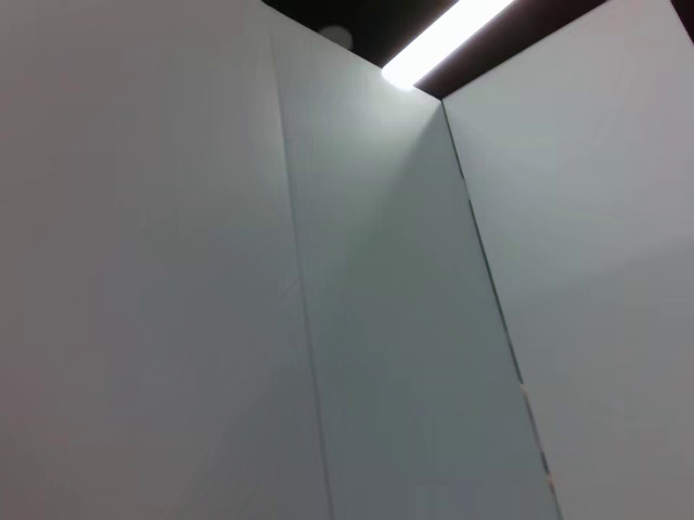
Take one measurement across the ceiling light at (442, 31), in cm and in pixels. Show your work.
Physical span ≈ 17.4 cm
Endpoints: (434, 22), (456, 48)
Apparent span = √((456 - 434)² + (48 - 22)²) = 34 px
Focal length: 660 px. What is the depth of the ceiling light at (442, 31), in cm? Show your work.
Distance from the camera = focal length · physical span / apparent span = 660 · 17.4 / 34 = 337.8 cm
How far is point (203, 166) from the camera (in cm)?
71.9
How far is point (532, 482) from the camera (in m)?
1.043
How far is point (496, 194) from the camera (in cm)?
122.5
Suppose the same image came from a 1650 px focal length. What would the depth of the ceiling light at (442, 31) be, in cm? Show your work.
Distance from the camera = focal length · physical span / apparent span = 1650 · 17.4 / 34 = 844.4 cm
